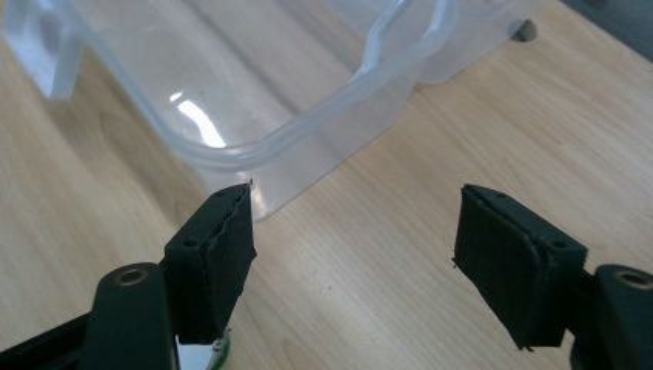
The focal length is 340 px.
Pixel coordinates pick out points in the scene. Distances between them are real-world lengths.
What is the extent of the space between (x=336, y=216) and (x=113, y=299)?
18.5cm

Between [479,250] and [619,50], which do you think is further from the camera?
[619,50]

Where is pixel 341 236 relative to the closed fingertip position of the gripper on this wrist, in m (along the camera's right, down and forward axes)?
(0.002, 0.027, 0.121)

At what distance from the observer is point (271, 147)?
0.148 metres

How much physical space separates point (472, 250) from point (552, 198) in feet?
0.755

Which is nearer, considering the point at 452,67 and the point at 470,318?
the point at 470,318

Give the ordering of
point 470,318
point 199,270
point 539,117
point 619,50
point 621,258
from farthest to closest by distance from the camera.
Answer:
point 619,50
point 539,117
point 621,258
point 470,318
point 199,270

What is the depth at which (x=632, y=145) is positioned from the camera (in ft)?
1.004

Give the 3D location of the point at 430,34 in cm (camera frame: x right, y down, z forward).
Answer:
(5.9, -8.5, 18.7)

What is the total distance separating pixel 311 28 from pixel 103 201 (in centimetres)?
22.8

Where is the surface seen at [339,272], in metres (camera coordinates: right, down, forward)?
(0.010, 0.057, 0.223)

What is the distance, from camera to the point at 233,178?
241 mm

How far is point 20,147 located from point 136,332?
0.259m

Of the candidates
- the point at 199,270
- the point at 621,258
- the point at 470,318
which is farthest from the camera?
the point at 621,258

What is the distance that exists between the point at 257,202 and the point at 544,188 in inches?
9.10

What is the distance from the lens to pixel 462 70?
318mm

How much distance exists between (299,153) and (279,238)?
68 mm

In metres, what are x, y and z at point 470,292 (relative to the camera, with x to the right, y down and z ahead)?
(0.100, 0.073, 0.229)

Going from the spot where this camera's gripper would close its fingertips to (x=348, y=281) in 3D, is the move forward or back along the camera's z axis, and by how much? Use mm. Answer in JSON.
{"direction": "forward", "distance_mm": 109}

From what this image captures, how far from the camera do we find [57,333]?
61 mm

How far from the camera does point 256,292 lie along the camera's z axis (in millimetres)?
211

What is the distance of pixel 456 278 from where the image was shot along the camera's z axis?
232mm

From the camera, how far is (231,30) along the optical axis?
30.1cm

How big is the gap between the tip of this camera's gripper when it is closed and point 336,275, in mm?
121

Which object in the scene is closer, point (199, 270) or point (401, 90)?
point (199, 270)

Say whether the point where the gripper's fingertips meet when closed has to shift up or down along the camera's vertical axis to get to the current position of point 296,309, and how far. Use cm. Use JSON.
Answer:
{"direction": "down", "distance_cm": 6.9}

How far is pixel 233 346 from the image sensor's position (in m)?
0.197
